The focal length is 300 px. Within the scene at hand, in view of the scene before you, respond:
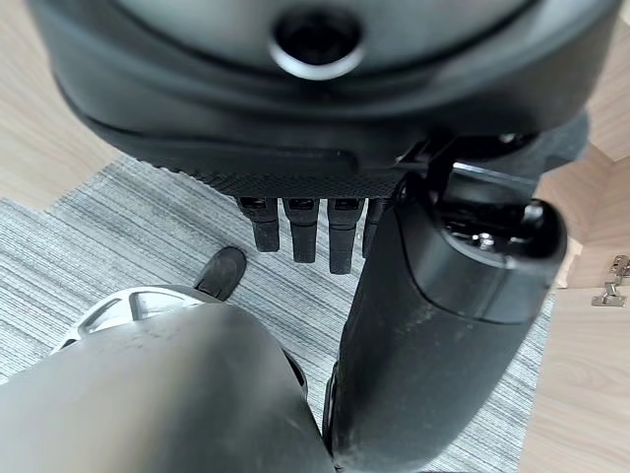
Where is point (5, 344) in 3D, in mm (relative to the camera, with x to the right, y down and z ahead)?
(-524, 157, 472)

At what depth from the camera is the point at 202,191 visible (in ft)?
1.752

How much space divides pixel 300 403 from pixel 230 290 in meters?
0.436

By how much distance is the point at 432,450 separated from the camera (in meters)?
0.078

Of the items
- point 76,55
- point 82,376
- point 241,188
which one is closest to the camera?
point 76,55

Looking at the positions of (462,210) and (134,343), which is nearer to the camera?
(462,210)

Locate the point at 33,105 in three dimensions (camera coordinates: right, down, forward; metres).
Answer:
(-0.273, -0.131, 0.271)

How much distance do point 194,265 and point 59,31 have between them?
52.7 centimetres

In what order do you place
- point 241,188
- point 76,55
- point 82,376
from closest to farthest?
point 76,55 → point 82,376 → point 241,188

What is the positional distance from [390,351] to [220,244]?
515 millimetres

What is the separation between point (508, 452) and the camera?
1.684ft

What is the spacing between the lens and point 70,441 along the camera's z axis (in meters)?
0.063

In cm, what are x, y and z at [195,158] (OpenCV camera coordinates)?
(-2.7, -1.8, 6.1)

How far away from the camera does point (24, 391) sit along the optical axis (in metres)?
0.064

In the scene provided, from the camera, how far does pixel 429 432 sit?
72 mm

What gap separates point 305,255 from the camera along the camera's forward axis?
0.184 meters

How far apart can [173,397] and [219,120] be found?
6.9cm

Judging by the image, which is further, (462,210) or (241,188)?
(241,188)

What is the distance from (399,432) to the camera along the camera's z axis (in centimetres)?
7.4

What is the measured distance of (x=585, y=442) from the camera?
47.7 cm

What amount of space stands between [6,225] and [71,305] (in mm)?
171

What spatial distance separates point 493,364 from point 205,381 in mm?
72
